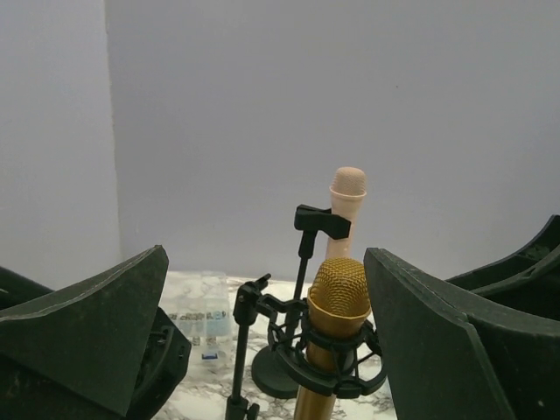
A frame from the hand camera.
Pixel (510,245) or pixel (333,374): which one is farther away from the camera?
pixel (510,245)
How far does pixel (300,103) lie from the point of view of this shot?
70.4 centimetres
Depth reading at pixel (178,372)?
22.0 centimetres
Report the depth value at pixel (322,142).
73.8 centimetres
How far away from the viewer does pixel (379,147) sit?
74.8 centimetres
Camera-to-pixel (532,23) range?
66.1 centimetres
